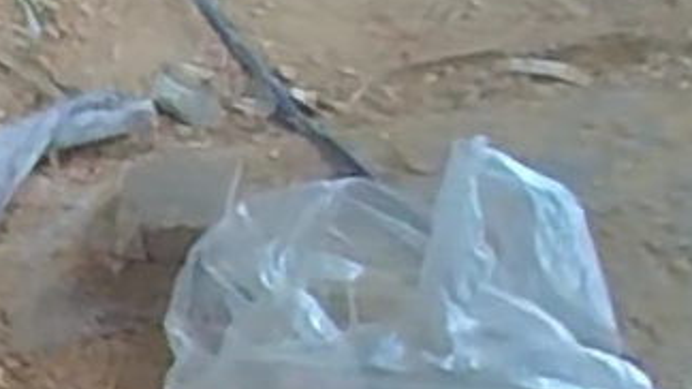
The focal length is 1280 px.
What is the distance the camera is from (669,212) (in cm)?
76.9

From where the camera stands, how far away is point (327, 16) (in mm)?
957

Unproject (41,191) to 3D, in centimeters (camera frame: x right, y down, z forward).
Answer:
(-17.8, -0.2, 73.9)

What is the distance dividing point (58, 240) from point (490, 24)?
16.19 inches

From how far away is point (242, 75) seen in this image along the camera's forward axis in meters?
0.877

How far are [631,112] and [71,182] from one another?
0.374 meters

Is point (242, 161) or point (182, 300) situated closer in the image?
point (182, 300)

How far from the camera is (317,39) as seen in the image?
0.952 metres

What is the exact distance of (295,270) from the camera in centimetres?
64.4

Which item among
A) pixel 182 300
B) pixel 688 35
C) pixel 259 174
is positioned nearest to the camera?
pixel 182 300

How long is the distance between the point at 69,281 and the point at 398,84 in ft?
0.971

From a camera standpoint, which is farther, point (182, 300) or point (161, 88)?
point (161, 88)

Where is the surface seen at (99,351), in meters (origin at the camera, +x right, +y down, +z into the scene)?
(-0.125, 0.079, 0.638)

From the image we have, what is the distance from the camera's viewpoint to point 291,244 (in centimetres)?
65.3

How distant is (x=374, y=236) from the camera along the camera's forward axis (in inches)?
26.57

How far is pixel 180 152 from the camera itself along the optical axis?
78.7 centimetres

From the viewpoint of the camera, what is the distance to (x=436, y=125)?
0.834 metres

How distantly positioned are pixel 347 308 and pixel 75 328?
139 millimetres

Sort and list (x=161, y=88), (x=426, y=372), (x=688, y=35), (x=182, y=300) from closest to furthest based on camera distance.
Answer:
(x=426, y=372) → (x=182, y=300) → (x=161, y=88) → (x=688, y=35)

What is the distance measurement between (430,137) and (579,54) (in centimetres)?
18.4

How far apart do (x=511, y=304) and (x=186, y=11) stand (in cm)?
43.4

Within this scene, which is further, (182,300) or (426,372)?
(182,300)

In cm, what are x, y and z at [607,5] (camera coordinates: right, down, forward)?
(19.4, -14.0, 98.1)
